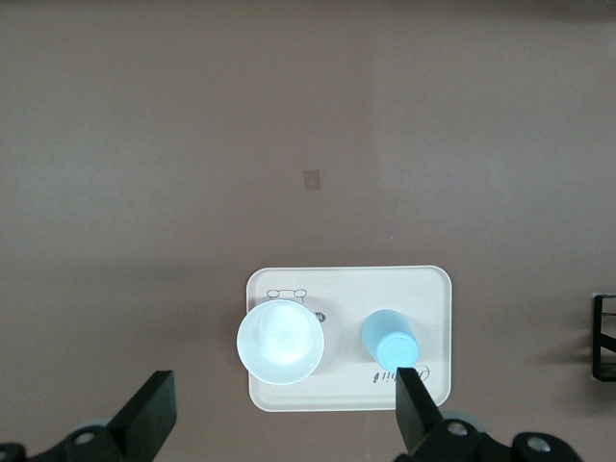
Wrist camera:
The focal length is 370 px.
Gripper needs clearance from the cream rectangular tray at <349, 380>. Right or left?
left
In the photo, do the fingertips sit to the right or to the left of the blue cup at <388, 337>?
left
Does a forward translation of 19 centimeters carry the gripper's fingertips past the point level with the cream rectangular tray at <349, 380>?
No.
